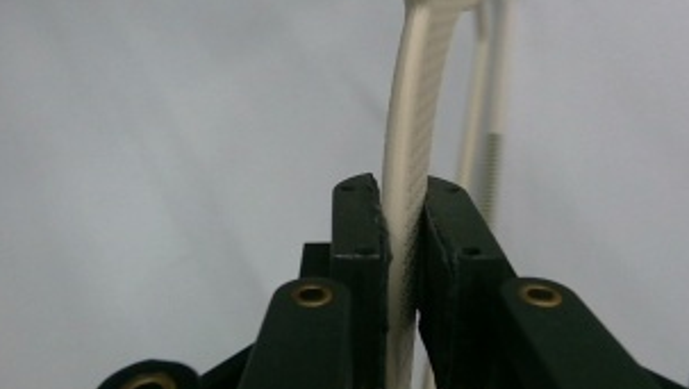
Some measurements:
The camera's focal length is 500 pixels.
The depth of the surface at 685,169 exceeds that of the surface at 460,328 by one hundred sixty-six millimetres.
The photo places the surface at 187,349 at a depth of one hundred sixty-four millimetres.
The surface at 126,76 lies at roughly two hundred twenty-one millimetres from the camera.
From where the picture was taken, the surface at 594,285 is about two hundred millimetres away.
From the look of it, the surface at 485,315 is seventy-four millimetres from the camera.
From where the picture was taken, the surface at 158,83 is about two hundred twenty-two millimetres away.
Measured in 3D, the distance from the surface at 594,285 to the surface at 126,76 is two hundred twenty millimetres.
